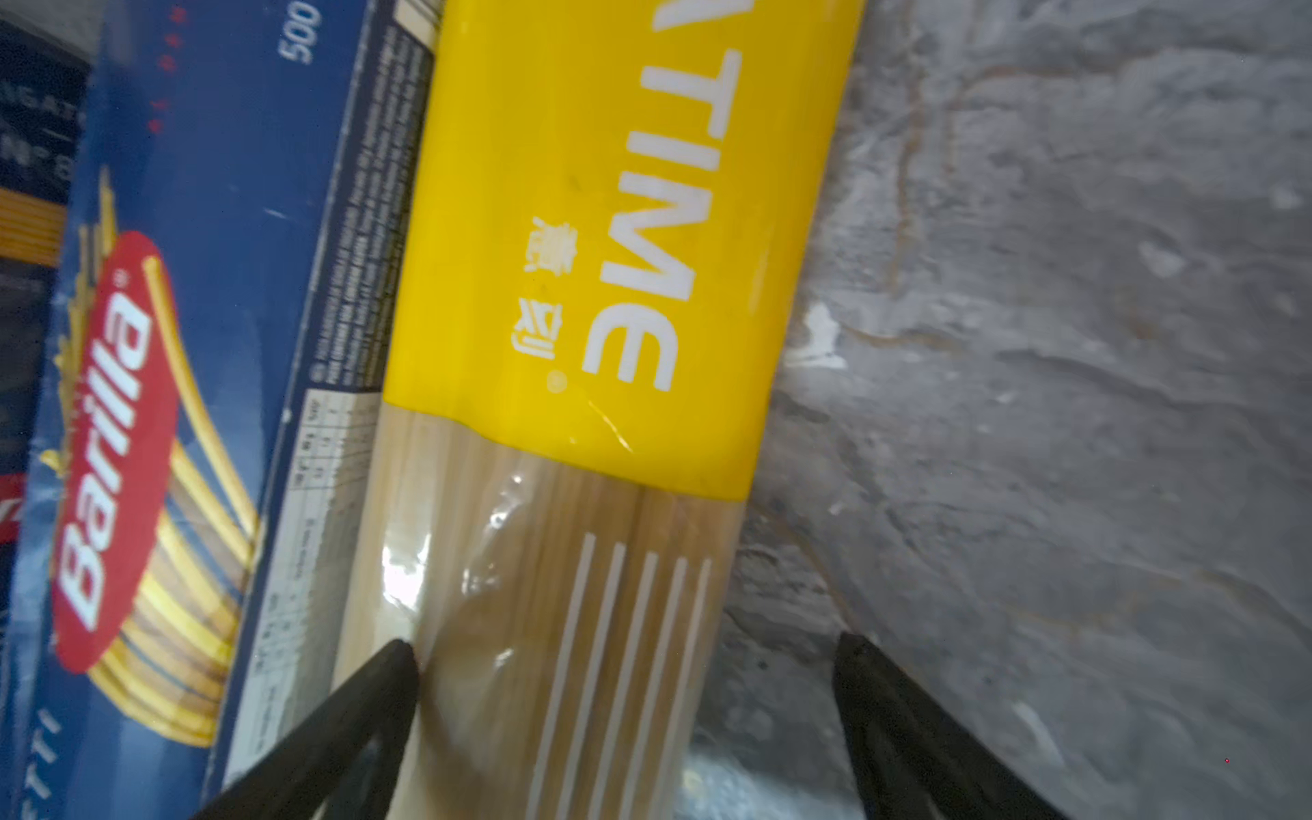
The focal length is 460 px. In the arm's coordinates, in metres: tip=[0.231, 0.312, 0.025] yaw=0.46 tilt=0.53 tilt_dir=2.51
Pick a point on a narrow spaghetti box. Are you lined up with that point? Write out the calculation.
Narrow spaghetti box: at (229, 260)
Going straight down, the gripper lands at: (618, 663)
Offset right in the picture: about -0.068 m
Offset up in the picture: about 0.076 m
Picture right, in the arm's axes = (cos(yaw), sin(yaw)) = (cos(0.46), sin(0.46)) = (0.896, 0.444)
Picture up, in the arm's axes = (-sin(yaw), cos(yaw)) = (-0.444, 0.896)
Move = offset right * picture right + offset up * picture up = -0.068 * (0.896, 0.444) + 0.076 * (-0.444, 0.896) = (-0.095, 0.038) m
Goal = tip + move = (0.231, 0.312) + (-0.095, 0.038) = (0.136, 0.350) m
Length of the move = sqrt((-0.095)^2 + 0.038^2) = 0.102 m
Lined up (within 0.02 m)? 0.102 >= 0.02, so no
